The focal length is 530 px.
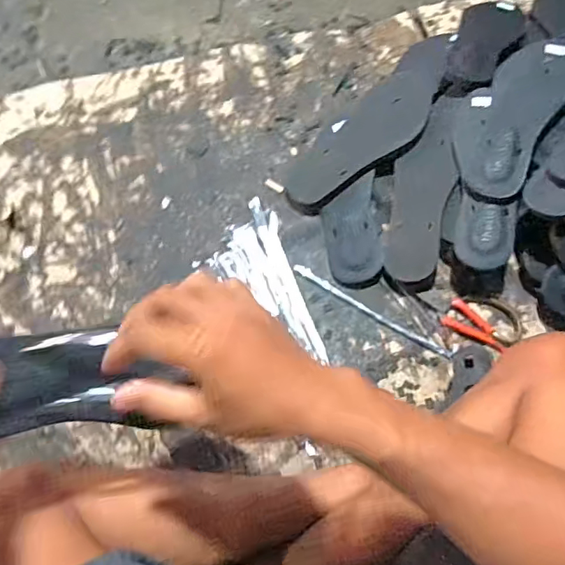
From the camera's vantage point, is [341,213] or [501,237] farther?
[341,213]

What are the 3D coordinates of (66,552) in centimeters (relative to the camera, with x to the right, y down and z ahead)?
(-16.8, 21.2, 44.5)

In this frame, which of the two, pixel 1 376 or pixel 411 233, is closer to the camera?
pixel 1 376

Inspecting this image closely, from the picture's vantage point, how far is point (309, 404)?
32.9 centimetres

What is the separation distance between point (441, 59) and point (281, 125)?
24.8cm

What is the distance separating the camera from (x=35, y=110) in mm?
822

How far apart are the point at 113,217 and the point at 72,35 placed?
1.081 ft

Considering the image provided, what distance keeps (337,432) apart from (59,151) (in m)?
0.65

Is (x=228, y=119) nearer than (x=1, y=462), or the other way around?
(x=1, y=462)

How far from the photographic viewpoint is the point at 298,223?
0.72 metres

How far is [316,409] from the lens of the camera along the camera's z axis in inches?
12.90

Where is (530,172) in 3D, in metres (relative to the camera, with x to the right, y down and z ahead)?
(0.304, -0.134, 0.613)

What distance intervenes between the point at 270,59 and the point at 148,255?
359 mm

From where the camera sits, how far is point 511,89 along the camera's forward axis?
0.65 metres

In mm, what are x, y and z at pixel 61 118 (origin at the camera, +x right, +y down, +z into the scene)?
(-319, -242, 809)

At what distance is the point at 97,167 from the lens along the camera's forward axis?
78.0cm

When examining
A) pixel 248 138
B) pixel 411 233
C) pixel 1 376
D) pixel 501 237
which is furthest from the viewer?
pixel 248 138

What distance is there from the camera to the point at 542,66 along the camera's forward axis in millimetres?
641

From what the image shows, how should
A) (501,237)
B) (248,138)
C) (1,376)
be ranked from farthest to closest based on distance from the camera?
(248,138), (501,237), (1,376)

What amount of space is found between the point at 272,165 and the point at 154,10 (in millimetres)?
347

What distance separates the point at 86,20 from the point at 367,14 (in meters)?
0.45

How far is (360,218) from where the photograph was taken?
2.332 ft

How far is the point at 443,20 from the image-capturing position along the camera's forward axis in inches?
31.06
